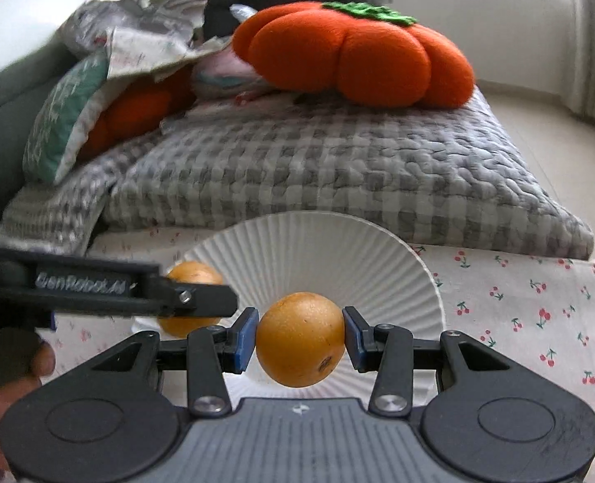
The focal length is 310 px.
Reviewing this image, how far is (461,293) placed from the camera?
0.711 feet

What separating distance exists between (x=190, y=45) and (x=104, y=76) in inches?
18.95

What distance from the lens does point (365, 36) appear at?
29.1 cm

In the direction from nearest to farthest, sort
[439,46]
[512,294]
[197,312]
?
1. [197,312]
2. [512,294]
3. [439,46]

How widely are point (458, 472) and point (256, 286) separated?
0.710 feet

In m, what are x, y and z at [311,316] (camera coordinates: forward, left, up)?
(0.127, -0.006, -0.032)

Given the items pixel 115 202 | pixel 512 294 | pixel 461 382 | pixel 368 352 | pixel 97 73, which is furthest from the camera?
pixel 97 73

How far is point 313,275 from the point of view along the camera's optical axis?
9.33 inches

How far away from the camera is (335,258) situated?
0.234 meters

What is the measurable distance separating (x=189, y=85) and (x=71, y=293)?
576 mm

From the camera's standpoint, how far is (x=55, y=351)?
0.246m

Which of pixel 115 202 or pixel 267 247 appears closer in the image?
pixel 267 247

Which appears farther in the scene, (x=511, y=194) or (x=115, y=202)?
(x=115, y=202)

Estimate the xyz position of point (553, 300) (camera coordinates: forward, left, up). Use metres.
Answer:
(0.186, -0.213, -0.049)

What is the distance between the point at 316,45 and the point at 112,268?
1.050 ft

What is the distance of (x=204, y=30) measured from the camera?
84.9 cm

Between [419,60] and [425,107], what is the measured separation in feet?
0.234

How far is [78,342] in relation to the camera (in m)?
0.251

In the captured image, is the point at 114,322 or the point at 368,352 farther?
the point at 114,322

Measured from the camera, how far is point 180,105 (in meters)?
0.551

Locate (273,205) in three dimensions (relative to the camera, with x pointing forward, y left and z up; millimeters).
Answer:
(300, 24, 36)

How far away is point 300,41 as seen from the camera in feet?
0.988
